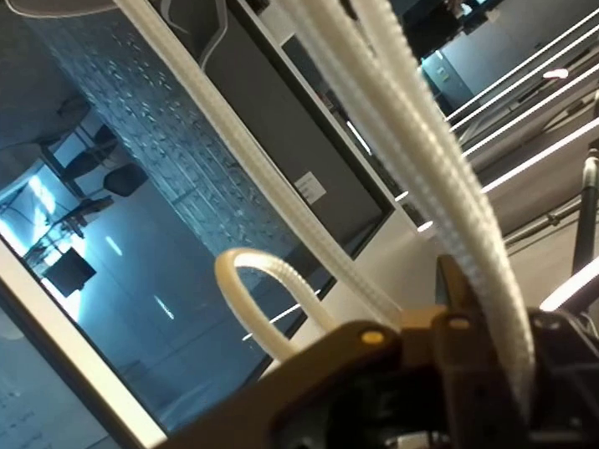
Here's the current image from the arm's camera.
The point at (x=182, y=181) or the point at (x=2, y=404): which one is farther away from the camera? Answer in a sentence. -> My answer is the point at (x=182, y=181).
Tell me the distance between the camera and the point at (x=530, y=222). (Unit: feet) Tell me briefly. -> 17.2ft from the camera.
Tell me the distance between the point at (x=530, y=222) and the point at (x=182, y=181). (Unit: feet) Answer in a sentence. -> That's roughly 9.8ft.
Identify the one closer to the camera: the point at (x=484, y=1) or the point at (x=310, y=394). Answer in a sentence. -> The point at (x=310, y=394) is closer.
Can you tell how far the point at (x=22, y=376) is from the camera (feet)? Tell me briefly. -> Depth: 9.7ft.
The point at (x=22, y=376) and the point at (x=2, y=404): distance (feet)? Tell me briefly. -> Just about 0.8ft.
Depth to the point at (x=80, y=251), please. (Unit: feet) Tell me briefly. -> Approximately 16.3ft.
